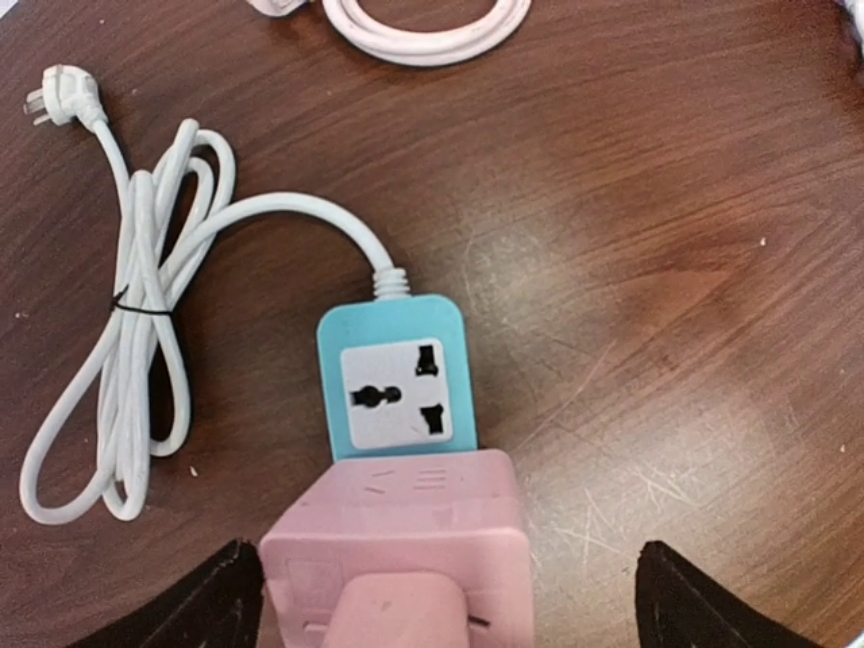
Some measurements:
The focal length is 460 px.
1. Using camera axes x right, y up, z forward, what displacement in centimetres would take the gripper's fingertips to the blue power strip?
[-2.1, 4.9, 5.4]
